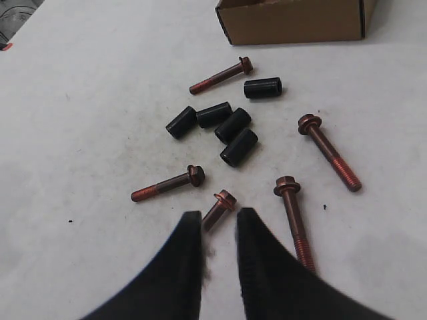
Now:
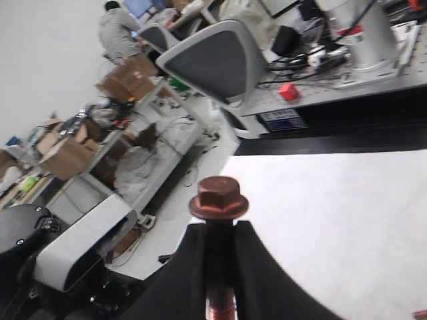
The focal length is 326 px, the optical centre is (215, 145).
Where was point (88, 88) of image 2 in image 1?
out of view
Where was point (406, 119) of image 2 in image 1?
out of view
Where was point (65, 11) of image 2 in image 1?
out of view
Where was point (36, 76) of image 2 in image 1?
out of view
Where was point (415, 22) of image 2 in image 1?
out of view
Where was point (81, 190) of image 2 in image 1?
out of view
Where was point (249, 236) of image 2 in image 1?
on the gripper
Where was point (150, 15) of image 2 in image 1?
out of view
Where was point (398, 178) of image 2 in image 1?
out of view
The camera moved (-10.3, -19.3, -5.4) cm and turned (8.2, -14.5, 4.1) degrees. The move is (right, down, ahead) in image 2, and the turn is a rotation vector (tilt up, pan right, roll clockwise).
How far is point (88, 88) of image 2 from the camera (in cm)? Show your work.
Same point in image 1: out of view, so can't triangulate
Depth by eye ≈ 349.7 cm
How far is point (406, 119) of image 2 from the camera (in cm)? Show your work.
Same point in image 1: out of view, so can't triangulate
Depth by eye ≈ 53.7 cm
